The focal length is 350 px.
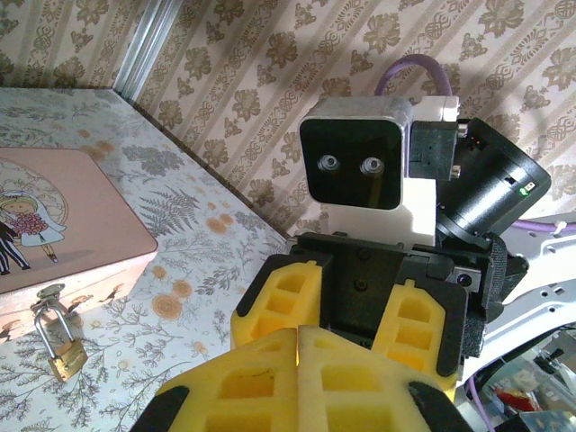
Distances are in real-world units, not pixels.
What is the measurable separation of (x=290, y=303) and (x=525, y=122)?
2.187ft

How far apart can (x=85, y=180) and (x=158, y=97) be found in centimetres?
48.3

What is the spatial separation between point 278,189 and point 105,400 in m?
0.54

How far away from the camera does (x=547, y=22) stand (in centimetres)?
56.2

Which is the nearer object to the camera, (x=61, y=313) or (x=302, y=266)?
(x=302, y=266)

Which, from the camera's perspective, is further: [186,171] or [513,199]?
[186,171]

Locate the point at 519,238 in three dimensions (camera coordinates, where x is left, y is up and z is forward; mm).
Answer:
(-206, -20, 313)

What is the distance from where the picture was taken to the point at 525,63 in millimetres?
589

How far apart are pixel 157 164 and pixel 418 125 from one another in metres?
0.63

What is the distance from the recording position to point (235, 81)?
750 mm

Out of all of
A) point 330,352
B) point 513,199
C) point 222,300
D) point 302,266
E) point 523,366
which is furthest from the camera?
point 523,366

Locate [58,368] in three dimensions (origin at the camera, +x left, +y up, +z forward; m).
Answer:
(0.210, -0.137, 0.313)

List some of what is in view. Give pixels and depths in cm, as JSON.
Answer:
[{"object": "padlock", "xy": [58, 346], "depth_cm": 34.2}]

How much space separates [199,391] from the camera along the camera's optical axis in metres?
0.06

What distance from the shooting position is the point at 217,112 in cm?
78.5

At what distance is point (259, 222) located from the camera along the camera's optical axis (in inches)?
29.60

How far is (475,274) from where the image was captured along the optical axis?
15.3 centimetres

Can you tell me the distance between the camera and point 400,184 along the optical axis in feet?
0.47
